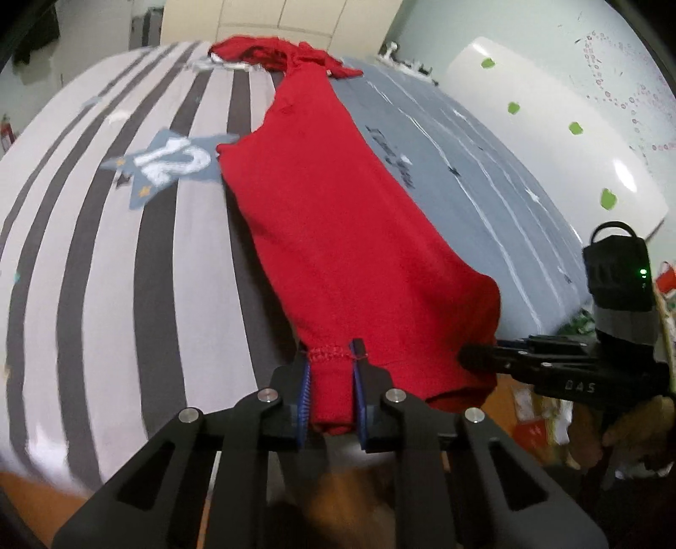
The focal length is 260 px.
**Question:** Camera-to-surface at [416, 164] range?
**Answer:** 43.3cm.

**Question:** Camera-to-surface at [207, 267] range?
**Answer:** 22.0cm.

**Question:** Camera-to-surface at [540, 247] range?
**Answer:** 46.7cm.

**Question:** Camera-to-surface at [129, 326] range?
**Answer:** 17.1cm.

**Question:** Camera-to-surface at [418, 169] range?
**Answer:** 42.5cm.

